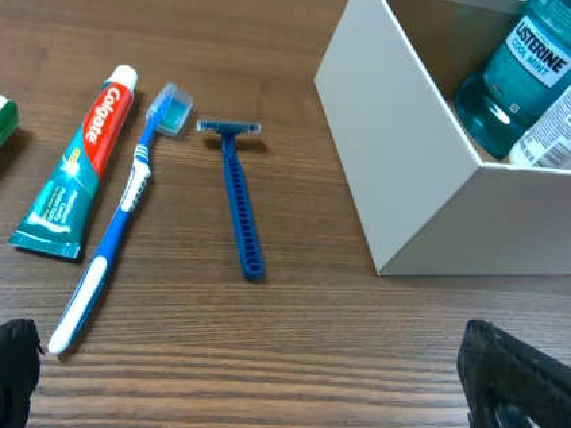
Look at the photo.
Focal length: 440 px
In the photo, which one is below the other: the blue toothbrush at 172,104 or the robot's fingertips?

the robot's fingertips

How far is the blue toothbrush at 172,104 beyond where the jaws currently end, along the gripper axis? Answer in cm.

about 22.2 cm

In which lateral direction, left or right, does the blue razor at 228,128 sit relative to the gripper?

left

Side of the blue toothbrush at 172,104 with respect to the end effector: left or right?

left

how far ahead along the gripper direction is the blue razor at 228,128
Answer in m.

about 0.210 m

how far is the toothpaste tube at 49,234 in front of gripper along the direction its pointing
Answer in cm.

about 11.7 cm

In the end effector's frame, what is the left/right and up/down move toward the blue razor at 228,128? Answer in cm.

left 1.6 cm and down 2.3 cm

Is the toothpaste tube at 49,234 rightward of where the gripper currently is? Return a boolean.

false

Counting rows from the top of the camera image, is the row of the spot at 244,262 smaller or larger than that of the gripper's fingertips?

smaller

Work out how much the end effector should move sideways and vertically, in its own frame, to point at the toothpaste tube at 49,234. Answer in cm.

left 10.2 cm and down 4.7 cm

